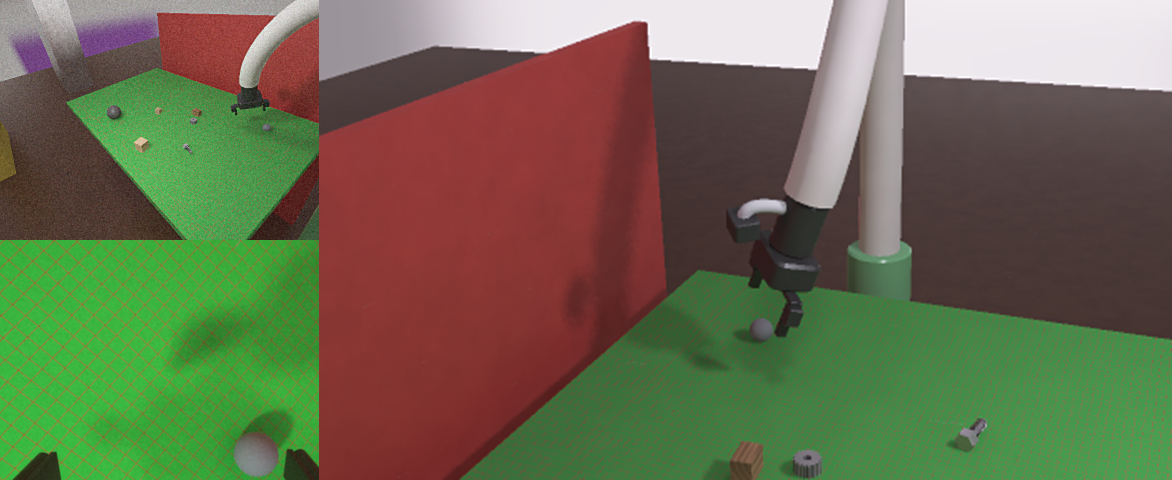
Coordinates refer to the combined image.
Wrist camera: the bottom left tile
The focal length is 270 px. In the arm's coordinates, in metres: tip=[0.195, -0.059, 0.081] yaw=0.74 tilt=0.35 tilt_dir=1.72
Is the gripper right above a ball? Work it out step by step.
Ball: at (256, 454)
Going straight down, the gripper lands at: (154, 433)
Error right in the picture ≈ 0.059 m
Error up in the picture ≈ -0.011 m
Picture right, in the arm's axes = (cos(yaw), sin(yaw)) = (cos(0.74), sin(0.74)) = (0.738, 0.674)
Picture up, in the arm's axes = (-sin(yaw), cos(yaw)) = (-0.674, 0.738)
Move = error right * picture right + error up * picture up = 0.059 * (0.738, 0.674) + (-0.011) * (-0.674, 0.738) = (0.051, 0.032) m
Target = tip + move = (0.195, -0.059) + (0.051, 0.032) = (0.246, -0.027) m
Distance to move = sqrt(0.051^2 + 0.032^2) = 0.060 m
Lined up (within 0.02 m)? 0.060 >= 0.02, so no
